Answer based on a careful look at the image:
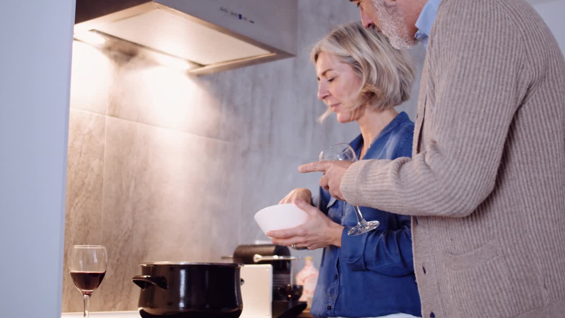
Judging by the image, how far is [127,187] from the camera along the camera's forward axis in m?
1.86

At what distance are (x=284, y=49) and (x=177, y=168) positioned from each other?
0.60 m

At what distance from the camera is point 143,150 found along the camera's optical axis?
193 cm

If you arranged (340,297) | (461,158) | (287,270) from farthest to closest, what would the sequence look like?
(287,270)
(340,297)
(461,158)

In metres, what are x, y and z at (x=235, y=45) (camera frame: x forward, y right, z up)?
(1.78, -0.15, 0.36)

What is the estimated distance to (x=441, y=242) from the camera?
0.94 meters

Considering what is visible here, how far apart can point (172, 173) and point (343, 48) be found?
2.67 ft

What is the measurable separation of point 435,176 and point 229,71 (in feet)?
5.03

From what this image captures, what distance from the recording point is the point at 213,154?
7.16 feet

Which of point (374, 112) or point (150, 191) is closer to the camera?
point (374, 112)

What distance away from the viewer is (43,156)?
725 millimetres

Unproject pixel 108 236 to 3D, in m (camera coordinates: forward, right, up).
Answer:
(1.78, -0.55, -0.25)

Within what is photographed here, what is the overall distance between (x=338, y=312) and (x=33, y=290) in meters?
0.82

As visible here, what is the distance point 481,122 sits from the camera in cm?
84

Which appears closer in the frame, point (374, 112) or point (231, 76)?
point (374, 112)

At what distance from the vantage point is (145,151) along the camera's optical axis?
194 centimetres

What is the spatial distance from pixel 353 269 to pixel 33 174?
855 millimetres

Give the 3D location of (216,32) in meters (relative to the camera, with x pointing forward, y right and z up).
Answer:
(1.64, -0.19, 0.37)

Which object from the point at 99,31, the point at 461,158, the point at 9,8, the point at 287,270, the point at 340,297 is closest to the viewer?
the point at 9,8

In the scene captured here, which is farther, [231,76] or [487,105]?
[231,76]

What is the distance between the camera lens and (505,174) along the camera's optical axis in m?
0.89

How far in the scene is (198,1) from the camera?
1.51 metres

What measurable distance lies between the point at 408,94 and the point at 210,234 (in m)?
0.97
